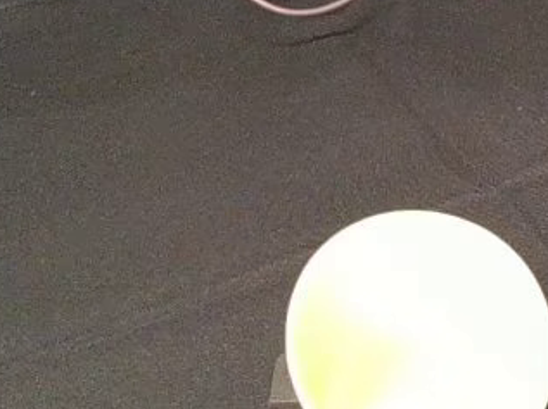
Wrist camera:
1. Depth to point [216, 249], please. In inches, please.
11.2 inches
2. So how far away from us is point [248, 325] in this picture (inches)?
10.1 inches
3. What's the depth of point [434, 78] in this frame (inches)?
13.2 inches
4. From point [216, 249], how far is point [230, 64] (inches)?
4.9 inches
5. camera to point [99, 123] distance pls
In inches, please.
13.7 inches
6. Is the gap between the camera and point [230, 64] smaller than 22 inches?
yes
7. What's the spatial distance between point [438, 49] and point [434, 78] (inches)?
1.0 inches
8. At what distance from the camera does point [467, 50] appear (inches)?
13.6 inches
